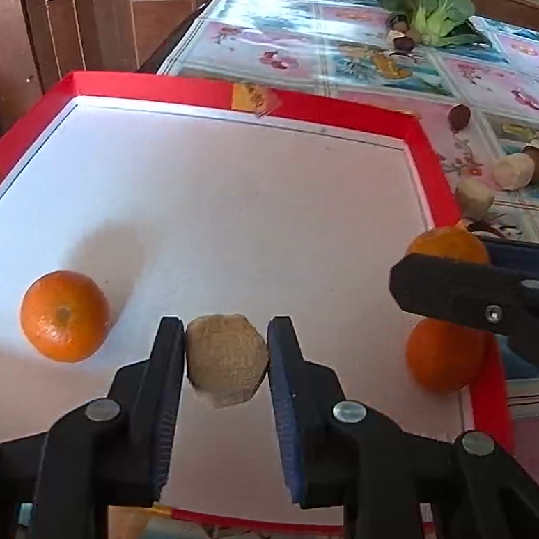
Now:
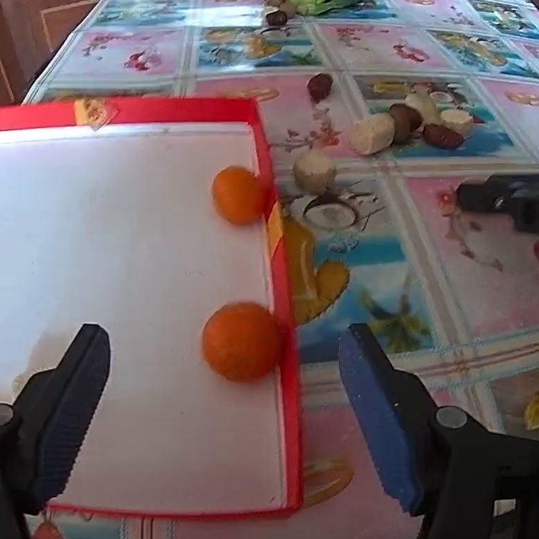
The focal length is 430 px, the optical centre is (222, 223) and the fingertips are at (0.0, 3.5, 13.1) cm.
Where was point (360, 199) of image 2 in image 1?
[508, 230]
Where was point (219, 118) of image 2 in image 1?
[378, 129]
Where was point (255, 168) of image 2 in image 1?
[418, 184]
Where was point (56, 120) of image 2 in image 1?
[205, 99]
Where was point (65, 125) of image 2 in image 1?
[215, 105]
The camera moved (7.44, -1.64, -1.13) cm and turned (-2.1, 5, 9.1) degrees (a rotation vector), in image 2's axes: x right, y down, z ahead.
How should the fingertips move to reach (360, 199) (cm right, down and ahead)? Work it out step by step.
Match in image 1: (508, 230)
Lens distortion: too large to triangulate
Depth: about 25.8 cm
Right of the camera: about 8.6 cm
Down from the camera: about -1.6 cm
Offset = (right, down, depth) - fingertips = (8.6, -1.6, 25.8) - (0.0, 3.5, 13.1) = (8.6, -5.1, 12.7) cm
Between the fingers? no
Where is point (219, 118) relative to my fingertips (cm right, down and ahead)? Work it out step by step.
Match in image 1: (378, 129)
Lens distortion: too large to triangulate
Depth: about 30.2 cm
Right of the camera: about -0.2 cm
Down from the camera: about -7.6 cm
Offset = (right, down, depth) - fingertips = (-0.2, -7.6, 30.2) - (0.0, 3.5, 13.1) = (-0.2, -11.1, 17.1) cm
Between the fingers? no
